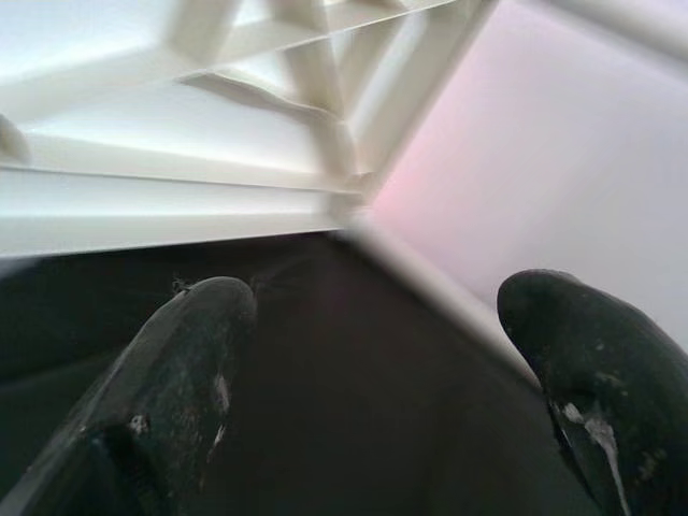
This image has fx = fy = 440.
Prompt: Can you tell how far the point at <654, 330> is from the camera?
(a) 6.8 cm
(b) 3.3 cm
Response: a

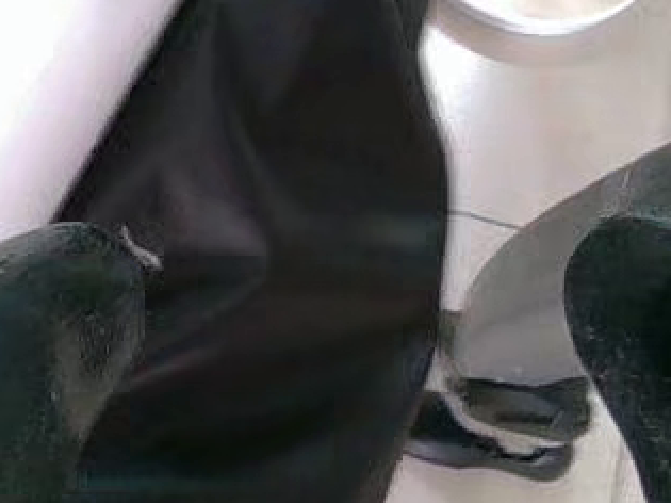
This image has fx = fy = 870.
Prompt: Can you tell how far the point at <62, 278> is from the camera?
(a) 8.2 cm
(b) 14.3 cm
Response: a

